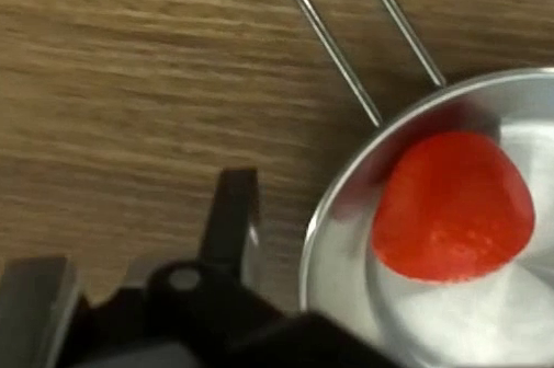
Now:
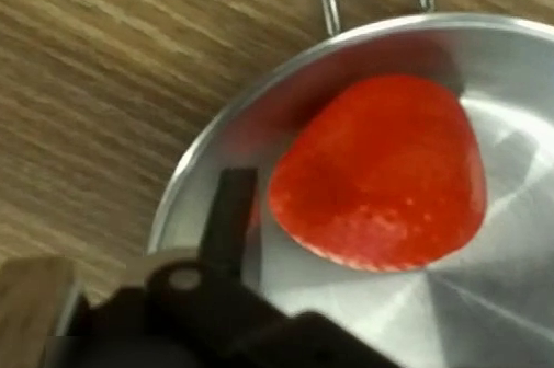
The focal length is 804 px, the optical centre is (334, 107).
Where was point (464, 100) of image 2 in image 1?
[494, 129]
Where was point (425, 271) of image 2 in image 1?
[510, 262]
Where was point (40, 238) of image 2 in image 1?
hidden
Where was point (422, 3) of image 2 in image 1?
[438, 69]
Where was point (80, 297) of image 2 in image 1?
on the gripper
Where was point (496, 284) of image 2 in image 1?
out of view
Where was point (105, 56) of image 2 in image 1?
hidden
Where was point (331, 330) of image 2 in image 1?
on the gripper
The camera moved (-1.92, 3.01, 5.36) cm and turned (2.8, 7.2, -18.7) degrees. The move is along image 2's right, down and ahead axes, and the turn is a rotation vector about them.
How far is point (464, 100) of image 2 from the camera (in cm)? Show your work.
Match in image 1: (494, 129)
Lens distortion: small
With the camera's turn undone = (494, 129) rotated by (-2.8, -7.2, 18.7) degrees = (372, 200)
Shift in y = 200 − 100 = 100 px
Pixels from centre = 200 − 107 = 93 px
Depth = (focal length × move down − pixels from centre × move ahead) / shift = (804 × 3.01 − 93 × 5.36) / 100 = (2420.04 − 498.48) / 100 = 1921.56 / 100 = 19.2 cm
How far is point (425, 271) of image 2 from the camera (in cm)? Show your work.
Match in image 1: (510, 262)
Lens distortion: small
With the camera's turn undone = (510, 262) rotated by (-2.8, -7.2, 18.7) degrees = (345, 332)
Shift in x = 345 − 425 = -80 px
Pixels from centre = 345 − 334 = 11 px
Depth = (focal length × move right − pixels from centre × move ahead) / shift = (804 × (-1.92) − 11 × 5.36) / (-80) = (-1543.68 − 58.96) / (-80) = -1602.64 / (-80) = 20.0 cm
